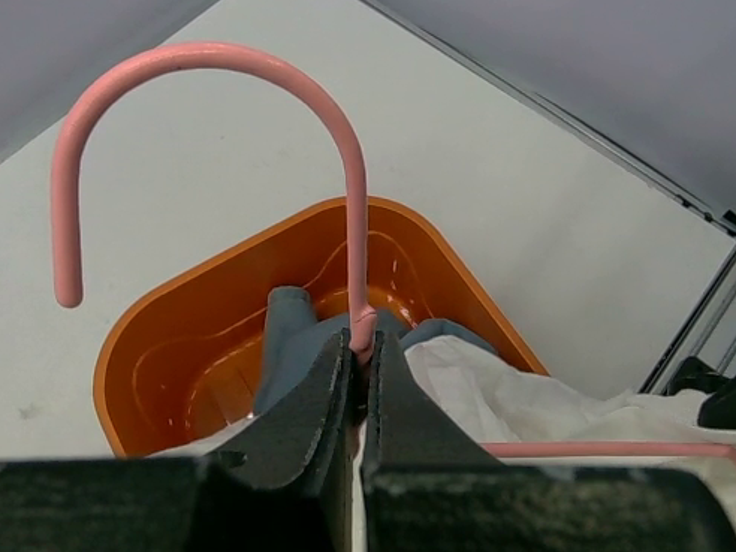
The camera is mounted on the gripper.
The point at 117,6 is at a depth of 72.0 cm.
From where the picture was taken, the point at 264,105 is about 72.3 cm away.
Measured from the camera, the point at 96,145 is 70.1 cm away.
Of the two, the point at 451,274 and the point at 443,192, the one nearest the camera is the point at 451,274.
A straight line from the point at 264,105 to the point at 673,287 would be 51.9 cm long.
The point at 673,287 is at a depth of 62.4 cm.
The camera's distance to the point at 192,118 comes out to 71.6 cm.
